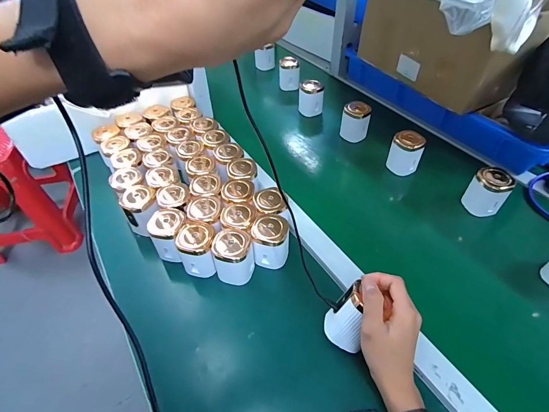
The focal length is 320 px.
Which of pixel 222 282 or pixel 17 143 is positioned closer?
pixel 222 282

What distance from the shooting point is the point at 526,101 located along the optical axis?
591 millimetres

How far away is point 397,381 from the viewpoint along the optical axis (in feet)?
1.122

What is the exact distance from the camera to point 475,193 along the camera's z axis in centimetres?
58.7

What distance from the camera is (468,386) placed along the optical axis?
394 millimetres

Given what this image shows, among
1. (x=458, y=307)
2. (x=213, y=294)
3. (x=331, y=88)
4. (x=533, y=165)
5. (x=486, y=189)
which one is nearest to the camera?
(x=213, y=294)

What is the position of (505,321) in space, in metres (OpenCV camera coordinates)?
(0.471, 0.235, 0.663)

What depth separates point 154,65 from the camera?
156 millimetres

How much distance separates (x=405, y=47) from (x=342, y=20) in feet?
0.705

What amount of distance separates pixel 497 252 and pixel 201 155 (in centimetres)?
66.4

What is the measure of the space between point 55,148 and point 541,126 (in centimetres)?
94.6

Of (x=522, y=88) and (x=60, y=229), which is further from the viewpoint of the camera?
(x=60, y=229)

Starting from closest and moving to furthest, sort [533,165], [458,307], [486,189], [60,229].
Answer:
[486,189] → [533,165] → [458,307] → [60,229]

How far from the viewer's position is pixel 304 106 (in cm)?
81.0

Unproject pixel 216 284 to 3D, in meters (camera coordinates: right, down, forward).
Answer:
(-0.090, 0.122, 0.505)

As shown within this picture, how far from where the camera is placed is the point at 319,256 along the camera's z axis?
1.718 feet

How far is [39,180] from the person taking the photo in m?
1.320

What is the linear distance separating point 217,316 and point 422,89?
2.102 feet

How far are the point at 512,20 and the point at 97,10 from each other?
0.232 metres

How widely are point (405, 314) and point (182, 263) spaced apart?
32.8cm

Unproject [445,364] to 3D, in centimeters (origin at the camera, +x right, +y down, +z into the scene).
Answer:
(21.8, 20.1, 41.2)

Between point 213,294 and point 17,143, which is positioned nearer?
point 213,294

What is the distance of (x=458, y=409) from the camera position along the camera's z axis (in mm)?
381
